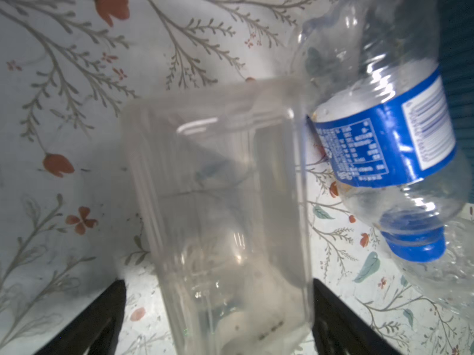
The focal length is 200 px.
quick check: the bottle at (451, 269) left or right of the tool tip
right
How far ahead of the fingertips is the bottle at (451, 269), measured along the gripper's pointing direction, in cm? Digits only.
3.8
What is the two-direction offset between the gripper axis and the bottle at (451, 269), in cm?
right 17.2, down 3.3
